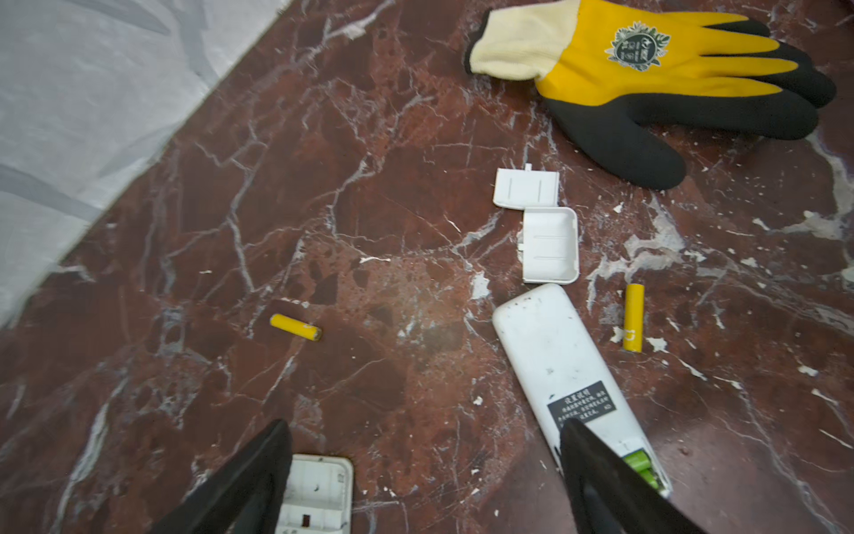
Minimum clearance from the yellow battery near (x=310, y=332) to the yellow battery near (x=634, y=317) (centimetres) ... 22.1
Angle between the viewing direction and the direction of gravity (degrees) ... 18
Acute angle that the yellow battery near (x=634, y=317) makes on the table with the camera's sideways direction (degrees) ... 82
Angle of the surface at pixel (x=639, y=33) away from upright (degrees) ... 80
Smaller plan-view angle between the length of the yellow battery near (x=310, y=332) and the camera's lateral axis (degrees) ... 16
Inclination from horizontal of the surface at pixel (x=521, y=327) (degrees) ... 1
